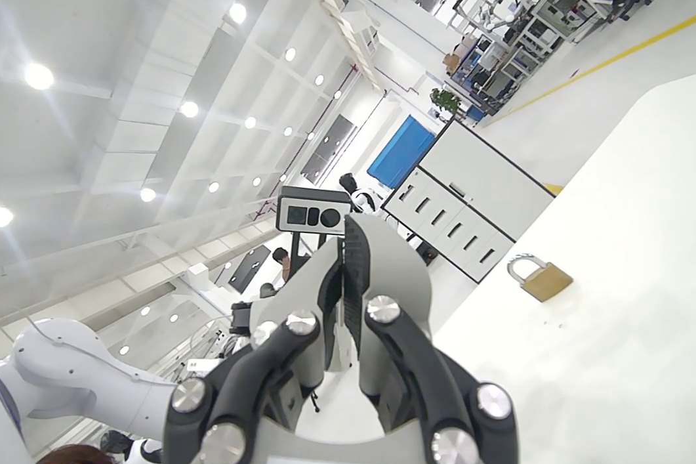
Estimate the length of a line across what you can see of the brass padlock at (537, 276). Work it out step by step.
Real size ~ 4.0 cm
Edges: (526, 291), (547, 263)
Apparent size = sqrt((547 - 526)**2 + (291 - 263)**2) = 35 px
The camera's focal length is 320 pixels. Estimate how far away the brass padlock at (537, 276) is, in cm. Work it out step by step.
Depth = focal length * real size / apparent size = 320 * 4.0 / 35 = 36.6 cm
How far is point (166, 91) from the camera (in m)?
3.36
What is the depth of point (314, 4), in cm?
445.0
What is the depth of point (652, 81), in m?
1.77
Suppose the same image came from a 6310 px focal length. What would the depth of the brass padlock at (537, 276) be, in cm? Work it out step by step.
Depth = focal length * real size / apparent size = 6310 * 4.0 / 35 = 721.1 cm
